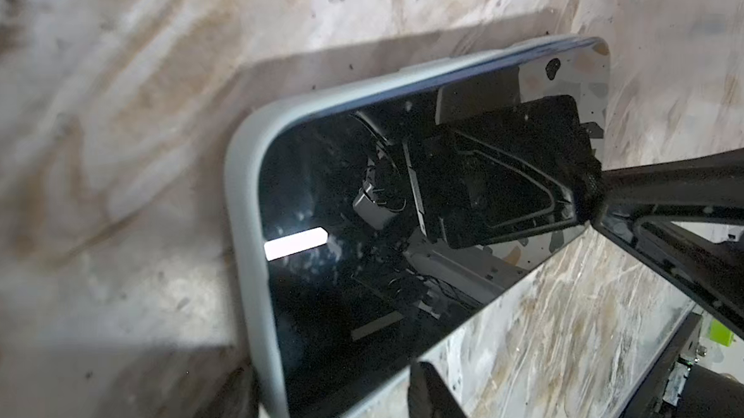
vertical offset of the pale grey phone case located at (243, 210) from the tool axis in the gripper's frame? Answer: 4.1 cm up.
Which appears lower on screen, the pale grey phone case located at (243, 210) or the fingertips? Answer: The fingertips.
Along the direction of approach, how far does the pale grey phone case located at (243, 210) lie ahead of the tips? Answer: About 0.7 cm.
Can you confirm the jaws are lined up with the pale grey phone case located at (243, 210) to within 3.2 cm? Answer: No.
